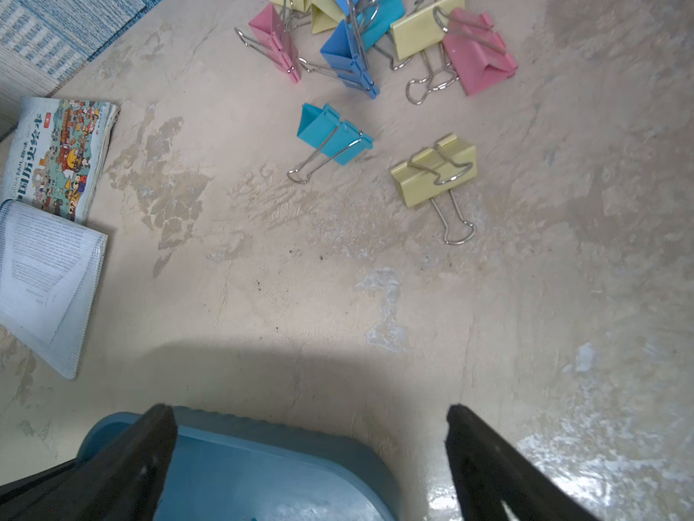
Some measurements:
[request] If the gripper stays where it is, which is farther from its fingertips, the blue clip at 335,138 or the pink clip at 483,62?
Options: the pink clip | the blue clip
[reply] the pink clip
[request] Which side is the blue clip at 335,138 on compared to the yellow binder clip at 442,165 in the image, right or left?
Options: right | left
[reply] left
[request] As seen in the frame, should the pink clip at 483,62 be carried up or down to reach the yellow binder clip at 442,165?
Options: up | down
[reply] down
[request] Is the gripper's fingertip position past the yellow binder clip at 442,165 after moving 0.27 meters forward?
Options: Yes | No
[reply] Yes
